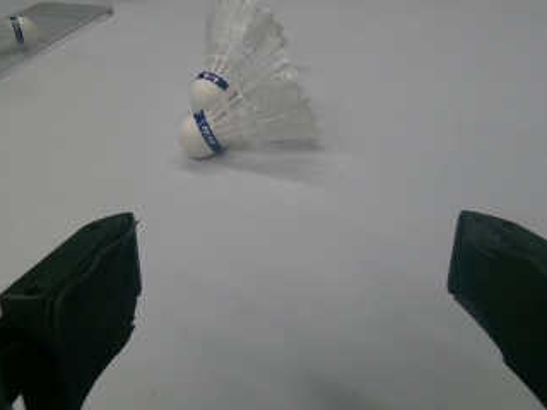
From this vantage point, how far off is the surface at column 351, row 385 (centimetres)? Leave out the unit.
13.1
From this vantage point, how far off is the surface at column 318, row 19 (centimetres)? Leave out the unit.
35.9
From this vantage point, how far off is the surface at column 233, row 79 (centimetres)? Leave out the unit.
24.2
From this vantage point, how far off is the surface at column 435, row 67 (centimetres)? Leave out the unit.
27.4
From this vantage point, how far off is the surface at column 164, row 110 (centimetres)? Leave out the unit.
27.2
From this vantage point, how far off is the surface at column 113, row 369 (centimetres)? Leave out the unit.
14.2
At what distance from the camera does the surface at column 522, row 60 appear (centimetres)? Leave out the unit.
26.8
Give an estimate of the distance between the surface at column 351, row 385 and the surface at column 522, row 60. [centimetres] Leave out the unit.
26.2
